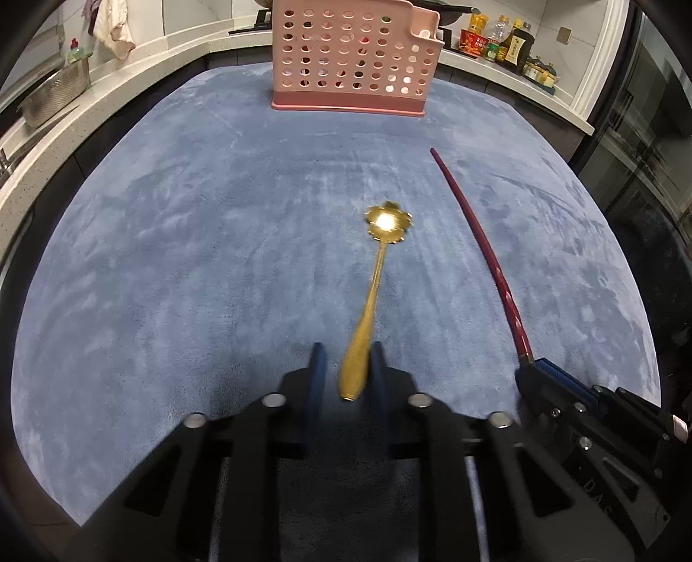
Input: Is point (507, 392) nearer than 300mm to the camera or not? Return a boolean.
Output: true
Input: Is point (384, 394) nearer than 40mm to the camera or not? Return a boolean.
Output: false
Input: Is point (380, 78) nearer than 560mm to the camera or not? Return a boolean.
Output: true
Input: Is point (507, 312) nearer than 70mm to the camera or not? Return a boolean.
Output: false
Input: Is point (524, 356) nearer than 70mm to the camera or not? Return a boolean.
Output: false
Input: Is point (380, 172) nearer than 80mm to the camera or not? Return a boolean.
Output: false
